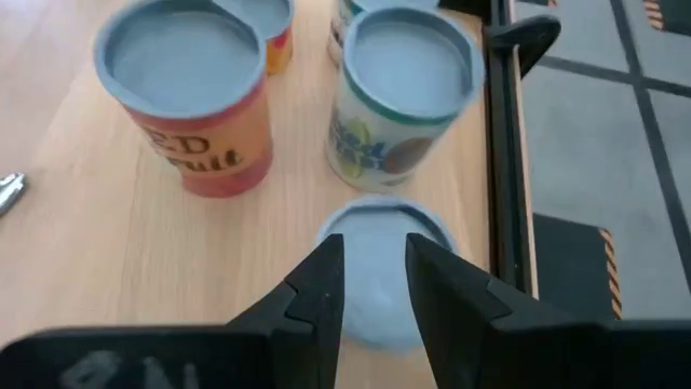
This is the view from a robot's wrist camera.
Input: Where along the depth axis is the point at (586,361), counting from the camera?
Output: 0.038 meters
Input: At which pixel can you see a green-and-white can, and how far away, in metres?
Output: (402,92), 0.151 meters
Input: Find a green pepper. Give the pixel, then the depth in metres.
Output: not in frame
Input: Are the camera and the point at (519,135) less than 0.41 meters apart? Write 1 for yes and 0 for no.
Output: 1
Input: What's the distance to the red-labelled can at pixel (194,103) from the camera position?
Output: 0.137 meters
